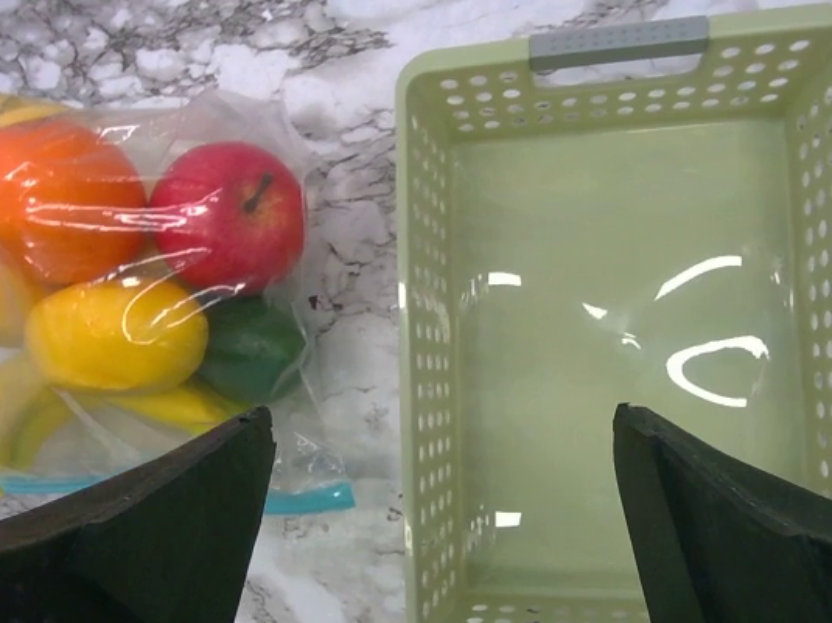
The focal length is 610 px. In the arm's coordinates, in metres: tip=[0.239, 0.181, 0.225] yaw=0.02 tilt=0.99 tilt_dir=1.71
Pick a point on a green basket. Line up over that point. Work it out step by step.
Green basket: pixel (663, 244)
Going straight down, the gripper lands at: (530, 414)
Gap right in the image ≈ 0.078 m
Gap up in the image ≈ 0.094 m
Image right, in the arm's axes = (cos(yaw), sin(yaw)) = (cos(0.02), sin(0.02)) = (1.000, 0.020)
Image up, in the arm's axes = (-sin(yaw), cos(yaw)) = (-0.020, 1.000)
Move = gap right × image right + gap up × image up = 0.078 × (1.000, 0.020) + 0.094 × (-0.020, 1.000) = (0.076, 0.096) m
Target = tip + move = (0.239, 0.181) + (0.076, 0.096) = (0.315, 0.277) m
Distance to move = √(0.076² + 0.096²) = 0.122 m
Already lined up (within 0.02 m)? 0.122 ≥ 0.02, so no
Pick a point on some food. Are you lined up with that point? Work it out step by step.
Food: pixel (227, 198)
Going straight down, the gripper lands at: (530, 414)
Gap right in the image ≈ -0.129 m
Gap up in the image ≈ 0.104 m
Image right, in the arm's axes = (cos(yaw), sin(yaw)) = (cos(0.02), sin(0.02)) = (1.000, 0.020)
Image up, in the arm's axes = (-sin(yaw), cos(yaw)) = (-0.020, 1.000)
Move = gap right × image right + gap up × image up = -0.129 × (1.000, 0.020) + 0.104 × (-0.020, 1.000) = (-0.131, 0.101) m
Target = tip + move = (0.239, 0.181) + (-0.131, 0.101) = (0.108, 0.282) m
Distance to move = √((-0.131)² + 0.101²) = 0.165 m
Lined up (within 0.02 m)? 0.165 ≥ 0.02, so no
